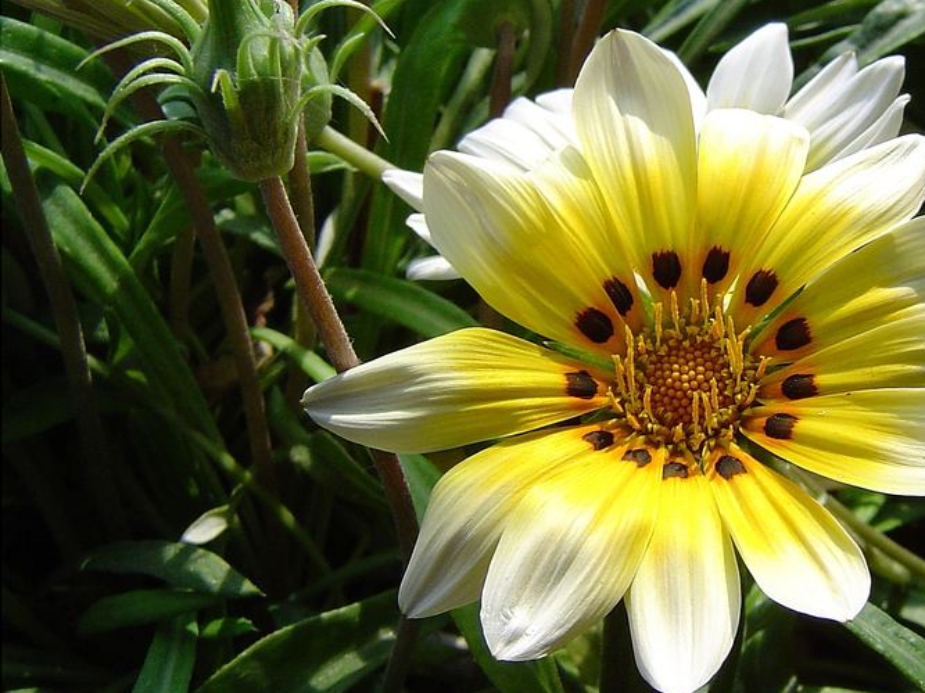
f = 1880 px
Weighing the green bracts on bud @ x=247, y=68 against the long slender leaf @ x=174, y=566 for camera distance, the nearer is the green bracts on bud.
The depth of the flower center disc @ x=685, y=380 is 218 millimeters.
In this image, the depth of the white and yellow petal @ x=454, y=394 is roughly 193 millimeters.
As the crow flies, the flower center disc @ x=685, y=380 to the white and yellow petal @ x=454, y=394 is 36 millimeters.
